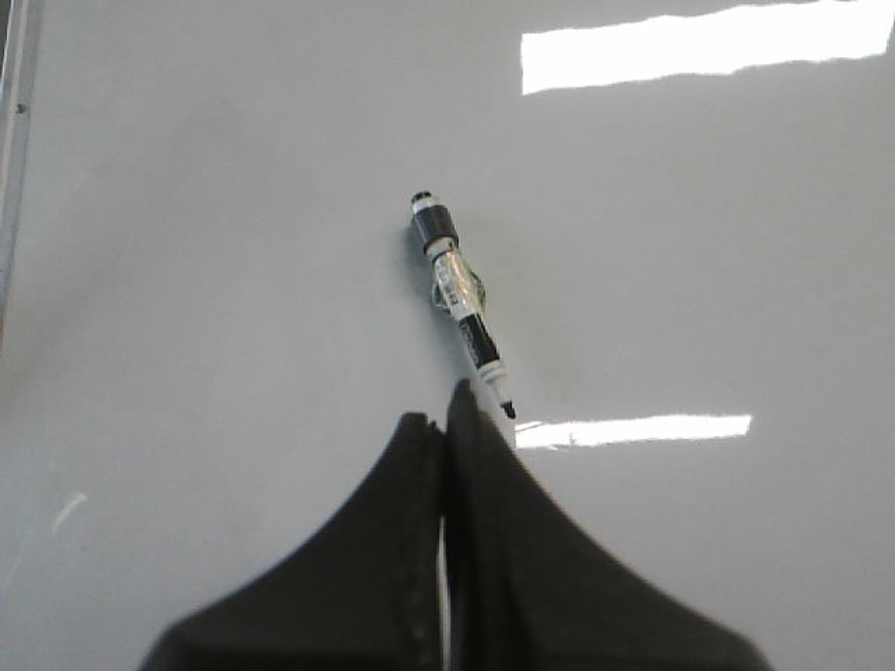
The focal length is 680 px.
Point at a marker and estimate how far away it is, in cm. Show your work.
Location: (457, 292)
Opposite edges: (413, 196), (515, 417)
Span in pixels = √((515 − 413)² + (417 − 196)²) = 243 px
True span ≈ 13.7 cm
Distance from the camera = focal length × true span ÷ span in pixels = 680 × 13.7 ÷ 243 = 38.3 cm
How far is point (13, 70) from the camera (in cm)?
43.8
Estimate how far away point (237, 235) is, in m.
0.413
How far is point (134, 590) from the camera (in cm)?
36.0
